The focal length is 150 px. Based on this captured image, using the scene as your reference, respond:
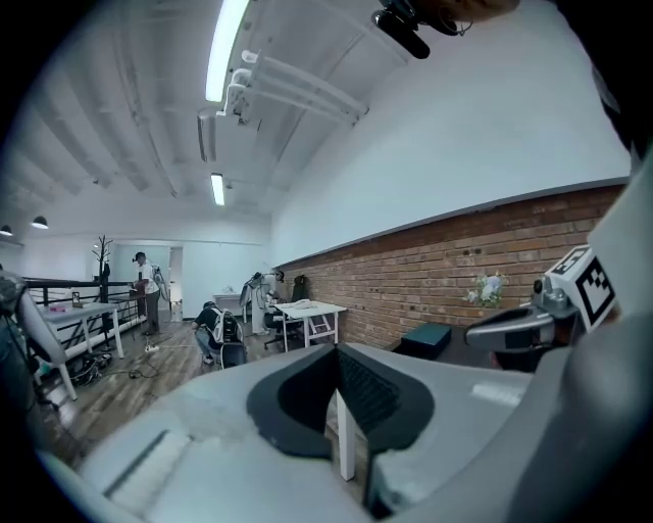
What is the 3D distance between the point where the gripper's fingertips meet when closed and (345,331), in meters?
1.643

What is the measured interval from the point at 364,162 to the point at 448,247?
0.995 metres

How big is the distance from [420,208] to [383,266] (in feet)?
1.798

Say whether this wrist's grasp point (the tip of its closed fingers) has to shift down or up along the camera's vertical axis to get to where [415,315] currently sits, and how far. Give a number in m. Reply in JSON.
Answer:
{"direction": "down", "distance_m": 0.292}

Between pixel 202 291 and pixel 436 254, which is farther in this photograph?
pixel 202 291

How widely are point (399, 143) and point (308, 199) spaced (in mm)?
1495

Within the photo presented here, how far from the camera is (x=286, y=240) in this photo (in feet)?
9.676

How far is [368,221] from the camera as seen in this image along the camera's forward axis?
3.947 feet

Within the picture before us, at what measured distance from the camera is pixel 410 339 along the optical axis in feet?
1.803

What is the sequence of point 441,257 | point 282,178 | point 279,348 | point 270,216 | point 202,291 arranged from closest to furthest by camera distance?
point 441,257 → point 279,348 → point 282,178 → point 202,291 → point 270,216

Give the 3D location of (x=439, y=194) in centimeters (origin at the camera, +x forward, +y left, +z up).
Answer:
(72.7, -62.9, 41.1)

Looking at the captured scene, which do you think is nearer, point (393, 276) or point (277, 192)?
point (393, 276)

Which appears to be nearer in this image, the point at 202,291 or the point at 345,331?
the point at 345,331

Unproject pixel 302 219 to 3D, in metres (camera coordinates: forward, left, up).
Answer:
(2.304, 0.418, 0.729)

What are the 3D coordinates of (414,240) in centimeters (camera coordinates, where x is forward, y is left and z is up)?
(100.2, -60.3, 18.2)

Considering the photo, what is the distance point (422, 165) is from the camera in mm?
784

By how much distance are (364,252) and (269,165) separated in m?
2.325

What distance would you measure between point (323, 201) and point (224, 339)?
76.42 inches

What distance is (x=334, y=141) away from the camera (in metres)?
1.616

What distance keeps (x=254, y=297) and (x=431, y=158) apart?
297.4 centimetres

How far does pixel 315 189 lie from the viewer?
6.475 ft

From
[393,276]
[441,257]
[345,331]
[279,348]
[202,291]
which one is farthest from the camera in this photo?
[202,291]

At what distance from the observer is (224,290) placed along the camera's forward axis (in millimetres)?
3292

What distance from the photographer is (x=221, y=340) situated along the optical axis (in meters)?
1.327

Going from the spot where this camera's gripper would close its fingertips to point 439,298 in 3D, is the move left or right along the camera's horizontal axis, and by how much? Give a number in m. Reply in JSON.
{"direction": "right", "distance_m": 0.688}

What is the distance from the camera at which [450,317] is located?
776 millimetres

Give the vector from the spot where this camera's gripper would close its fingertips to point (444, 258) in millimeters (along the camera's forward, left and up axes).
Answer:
(720, -707, 99)
